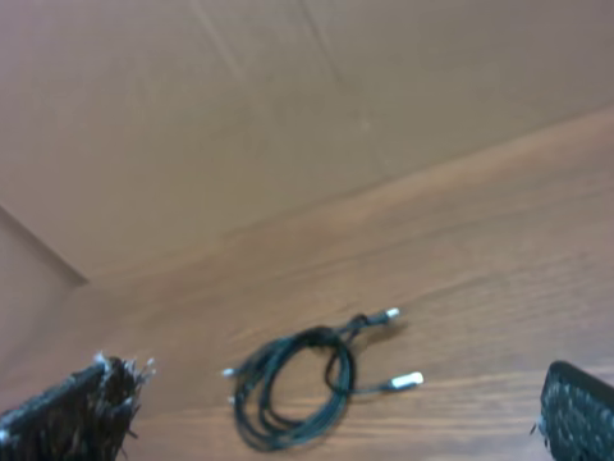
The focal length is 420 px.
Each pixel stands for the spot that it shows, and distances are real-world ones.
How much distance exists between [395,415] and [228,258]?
1.589 feet

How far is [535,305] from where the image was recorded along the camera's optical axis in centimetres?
38.5

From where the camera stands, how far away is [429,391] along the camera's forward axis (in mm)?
383

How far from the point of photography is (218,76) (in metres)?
0.646

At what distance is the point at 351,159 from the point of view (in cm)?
68.7

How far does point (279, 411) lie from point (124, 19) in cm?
57.7

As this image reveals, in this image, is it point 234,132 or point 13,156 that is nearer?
point 234,132

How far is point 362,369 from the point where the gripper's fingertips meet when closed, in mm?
371

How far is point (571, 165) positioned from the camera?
1.614ft

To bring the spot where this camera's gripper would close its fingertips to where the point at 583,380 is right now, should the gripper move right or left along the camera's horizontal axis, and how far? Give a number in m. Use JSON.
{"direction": "right", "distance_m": 0.047}

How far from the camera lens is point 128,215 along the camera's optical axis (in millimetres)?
898

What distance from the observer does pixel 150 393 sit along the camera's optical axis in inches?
24.05

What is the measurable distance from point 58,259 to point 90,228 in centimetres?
18.0

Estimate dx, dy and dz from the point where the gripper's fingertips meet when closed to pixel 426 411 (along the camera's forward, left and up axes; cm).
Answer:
(27.5, -10.1, -13.1)

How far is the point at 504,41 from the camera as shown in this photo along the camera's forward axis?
519mm

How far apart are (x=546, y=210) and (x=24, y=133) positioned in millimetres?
886

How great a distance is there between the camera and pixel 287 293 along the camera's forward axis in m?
0.614

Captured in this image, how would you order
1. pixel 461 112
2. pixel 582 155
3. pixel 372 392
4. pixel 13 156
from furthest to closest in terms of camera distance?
pixel 13 156
pixel 461 112
pixel 582 155
pixel 372 392

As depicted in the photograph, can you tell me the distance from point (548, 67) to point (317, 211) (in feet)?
1.362

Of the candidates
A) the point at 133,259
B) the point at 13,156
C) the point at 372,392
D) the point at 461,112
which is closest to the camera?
the point at 372,392

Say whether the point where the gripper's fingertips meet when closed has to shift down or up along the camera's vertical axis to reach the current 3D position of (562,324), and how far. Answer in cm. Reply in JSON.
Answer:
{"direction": "down", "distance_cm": 5.1}

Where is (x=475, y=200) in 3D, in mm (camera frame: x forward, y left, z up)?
(539, -227, 40)

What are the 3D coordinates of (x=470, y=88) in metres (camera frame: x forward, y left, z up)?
(0.568, -0.232, 0.201)

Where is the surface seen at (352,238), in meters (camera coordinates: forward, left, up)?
(0.627, -0.070, -0.013)

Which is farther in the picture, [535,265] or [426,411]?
[535,265]

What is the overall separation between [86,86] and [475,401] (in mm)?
732

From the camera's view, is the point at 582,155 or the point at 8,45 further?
the point at 8,45
